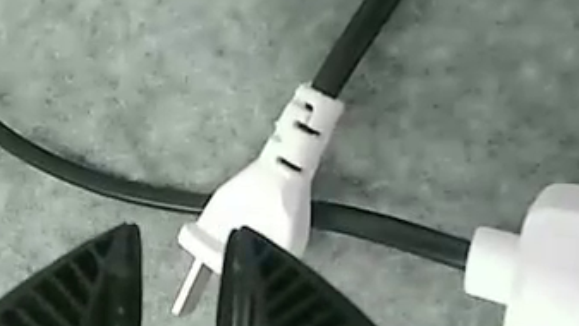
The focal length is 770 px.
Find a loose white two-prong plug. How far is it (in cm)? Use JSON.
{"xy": [263, 196], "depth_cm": 14.5}
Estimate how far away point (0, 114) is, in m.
0.19
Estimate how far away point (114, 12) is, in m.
0.17
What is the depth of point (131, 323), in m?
0.12
